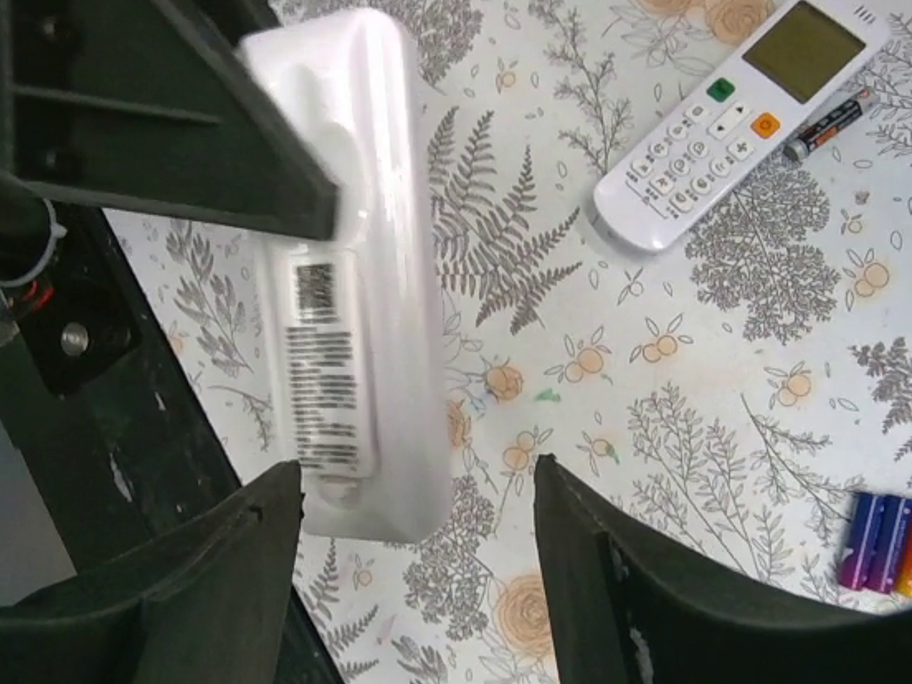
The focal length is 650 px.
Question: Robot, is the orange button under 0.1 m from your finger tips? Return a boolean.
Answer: false

